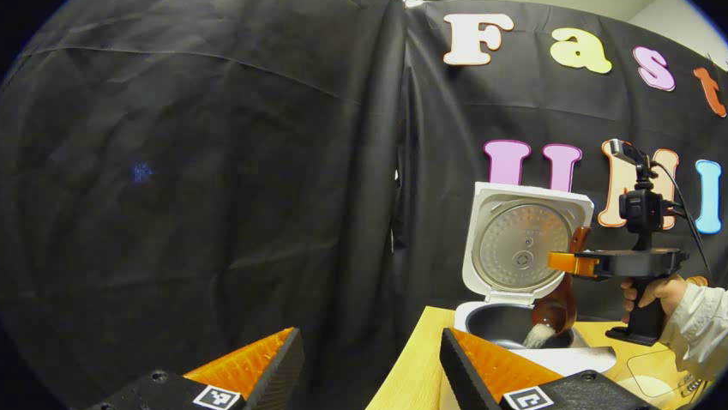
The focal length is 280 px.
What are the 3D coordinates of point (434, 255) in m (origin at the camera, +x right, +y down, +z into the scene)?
(0.226, 0.184, 0.850)

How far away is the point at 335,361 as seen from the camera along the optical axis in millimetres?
707

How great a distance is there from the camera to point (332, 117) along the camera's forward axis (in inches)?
22.84

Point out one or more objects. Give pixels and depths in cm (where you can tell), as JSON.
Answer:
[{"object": "wooden spoon", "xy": [559, 303]}, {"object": "open rice cooker", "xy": [512, 325], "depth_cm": 44.7}]

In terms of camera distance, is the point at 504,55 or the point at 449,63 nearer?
the point at 504,55

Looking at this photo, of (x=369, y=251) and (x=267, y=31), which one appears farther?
(x=369, y=251)

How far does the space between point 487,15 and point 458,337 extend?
1.196m

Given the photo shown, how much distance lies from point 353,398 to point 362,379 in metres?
0.092

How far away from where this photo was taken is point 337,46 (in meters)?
0.555

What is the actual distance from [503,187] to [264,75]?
46.1 cm

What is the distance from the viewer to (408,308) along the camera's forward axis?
88.1 cm

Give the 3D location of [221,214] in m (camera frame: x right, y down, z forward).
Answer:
(-0.216, 0.014, 0.375)

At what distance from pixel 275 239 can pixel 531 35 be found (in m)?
1.106

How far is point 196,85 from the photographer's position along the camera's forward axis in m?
0.302

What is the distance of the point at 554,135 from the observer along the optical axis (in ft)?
2.240

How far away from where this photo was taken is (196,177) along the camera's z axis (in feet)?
1.092

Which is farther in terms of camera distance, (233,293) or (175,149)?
(233,293)

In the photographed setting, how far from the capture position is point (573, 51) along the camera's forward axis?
1.947ft
